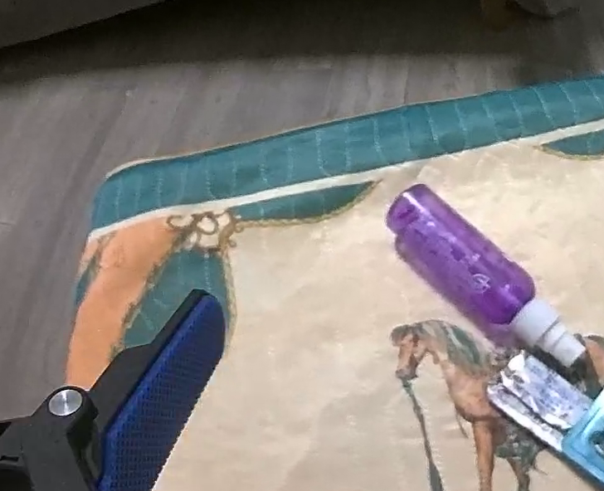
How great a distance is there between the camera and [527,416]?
8.57 inches

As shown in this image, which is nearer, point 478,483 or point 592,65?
point 478,483

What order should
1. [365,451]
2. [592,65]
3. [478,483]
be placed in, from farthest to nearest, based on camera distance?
[592,65], [365,451], [478,483]

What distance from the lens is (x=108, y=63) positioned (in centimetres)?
89.5

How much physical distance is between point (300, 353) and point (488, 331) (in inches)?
3.94

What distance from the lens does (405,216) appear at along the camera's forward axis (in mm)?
269

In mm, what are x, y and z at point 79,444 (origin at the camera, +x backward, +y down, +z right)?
(-75, 34, -38)

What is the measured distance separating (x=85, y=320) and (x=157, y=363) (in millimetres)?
252

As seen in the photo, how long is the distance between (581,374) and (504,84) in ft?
1.701

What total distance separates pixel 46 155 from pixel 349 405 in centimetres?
75.9

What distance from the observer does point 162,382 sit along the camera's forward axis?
0.307ft

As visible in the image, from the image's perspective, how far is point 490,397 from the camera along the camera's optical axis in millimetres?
231

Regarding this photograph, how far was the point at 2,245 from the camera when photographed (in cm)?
72.6

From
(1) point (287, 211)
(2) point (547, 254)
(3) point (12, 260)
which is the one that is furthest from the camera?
(3) point (12, 260)

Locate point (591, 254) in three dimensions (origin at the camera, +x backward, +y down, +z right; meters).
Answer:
(-0.252, 0.010, 0.159)

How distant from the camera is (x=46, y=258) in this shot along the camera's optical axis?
2.243 feet

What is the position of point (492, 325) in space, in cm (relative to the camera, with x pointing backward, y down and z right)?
(-25.2, 4.4, 9.7)

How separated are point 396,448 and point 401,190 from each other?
0.151m

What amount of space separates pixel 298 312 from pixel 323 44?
0.591m

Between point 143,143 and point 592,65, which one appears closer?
point 592,65

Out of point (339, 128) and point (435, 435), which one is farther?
point (339, 128)

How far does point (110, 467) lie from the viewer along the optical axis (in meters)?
0.074

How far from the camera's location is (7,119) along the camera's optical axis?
90.9cm
